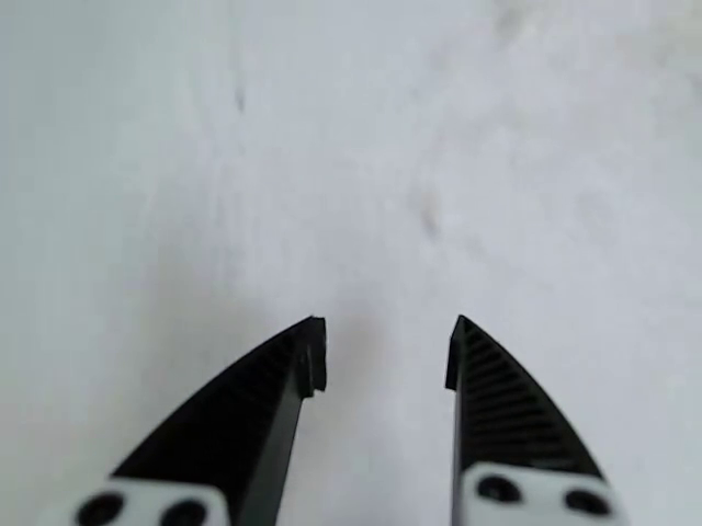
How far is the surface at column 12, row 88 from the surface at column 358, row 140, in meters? 0.213 m
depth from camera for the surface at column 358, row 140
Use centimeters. 20.8 cm.
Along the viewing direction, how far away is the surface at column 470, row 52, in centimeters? I'd estimate 20.5 cm.
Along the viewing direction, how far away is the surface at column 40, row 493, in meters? Looks like 0.210 m.
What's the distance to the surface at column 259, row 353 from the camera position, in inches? 4.6 in, roughly.
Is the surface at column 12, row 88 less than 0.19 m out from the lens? nope
